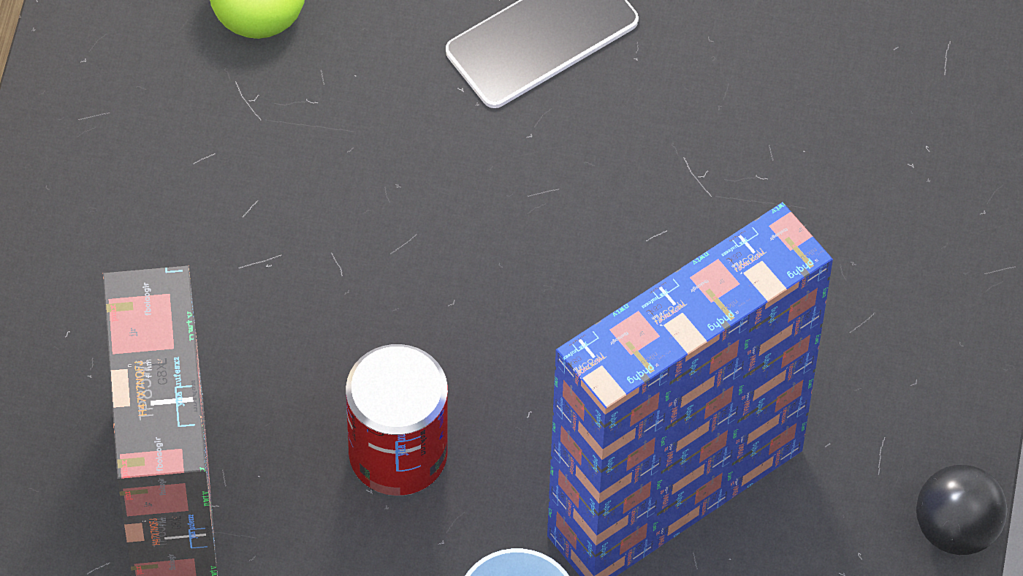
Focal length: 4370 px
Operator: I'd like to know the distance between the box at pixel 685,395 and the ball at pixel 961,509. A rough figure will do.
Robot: ~0.3 m
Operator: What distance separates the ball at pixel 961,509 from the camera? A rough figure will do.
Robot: ~3.2 m
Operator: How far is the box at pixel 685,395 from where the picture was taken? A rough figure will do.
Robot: ~3.0 m
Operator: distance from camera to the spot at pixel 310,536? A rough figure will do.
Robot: ~3.2 m
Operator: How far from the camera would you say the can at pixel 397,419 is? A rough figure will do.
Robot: ~3.2 m
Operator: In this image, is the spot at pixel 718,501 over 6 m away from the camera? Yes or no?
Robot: no
